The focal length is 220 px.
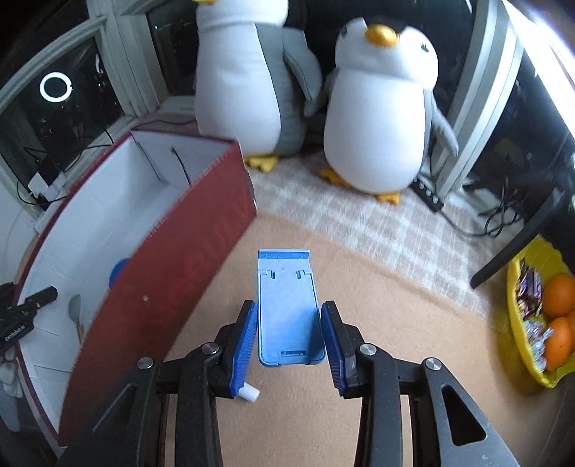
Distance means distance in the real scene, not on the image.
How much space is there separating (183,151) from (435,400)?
266 millimetres

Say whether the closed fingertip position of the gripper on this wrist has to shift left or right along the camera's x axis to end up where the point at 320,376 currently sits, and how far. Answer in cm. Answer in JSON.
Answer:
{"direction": "right", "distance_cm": 2.6}

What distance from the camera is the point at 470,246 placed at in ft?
0.72

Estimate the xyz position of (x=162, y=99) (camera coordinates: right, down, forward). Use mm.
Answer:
(-348, -413, 431)

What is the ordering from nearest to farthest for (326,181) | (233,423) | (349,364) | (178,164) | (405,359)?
(349,364), (233,423), (405,359), (178,164), (326,181)

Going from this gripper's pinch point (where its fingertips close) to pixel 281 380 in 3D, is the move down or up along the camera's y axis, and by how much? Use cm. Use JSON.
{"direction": "down", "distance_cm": 7.6}

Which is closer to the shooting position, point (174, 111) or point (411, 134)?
point (411, 134)

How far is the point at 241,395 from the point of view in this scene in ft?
0.50

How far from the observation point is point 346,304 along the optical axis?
0.647 feet

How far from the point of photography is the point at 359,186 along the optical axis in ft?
0.81

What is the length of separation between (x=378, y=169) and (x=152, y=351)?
11.07 inches

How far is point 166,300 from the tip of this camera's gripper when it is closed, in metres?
0.10

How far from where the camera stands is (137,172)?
24.5 cm

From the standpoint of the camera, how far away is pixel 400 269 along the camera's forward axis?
212 mm

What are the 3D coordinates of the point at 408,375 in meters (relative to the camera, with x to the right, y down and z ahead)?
(0.044, 0.046, 0.063)

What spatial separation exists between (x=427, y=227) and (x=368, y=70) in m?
0.19

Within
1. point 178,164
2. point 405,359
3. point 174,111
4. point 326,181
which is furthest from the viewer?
point 174,111

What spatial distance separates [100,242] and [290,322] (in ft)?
0.96

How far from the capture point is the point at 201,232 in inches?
6.54

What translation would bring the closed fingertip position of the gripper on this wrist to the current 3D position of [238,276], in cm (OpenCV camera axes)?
(-5.1, -1.0, 8.5)

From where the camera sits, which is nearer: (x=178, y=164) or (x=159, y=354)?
(x=159, y=354)

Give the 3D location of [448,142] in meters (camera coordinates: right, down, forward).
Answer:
(0.166, -0.111, 0.166)

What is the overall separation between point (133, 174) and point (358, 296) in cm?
32.2

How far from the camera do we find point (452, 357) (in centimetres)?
16.0

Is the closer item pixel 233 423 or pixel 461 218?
pixel 233 423

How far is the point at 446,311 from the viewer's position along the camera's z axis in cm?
18.4

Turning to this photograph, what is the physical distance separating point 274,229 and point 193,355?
182 millimetres
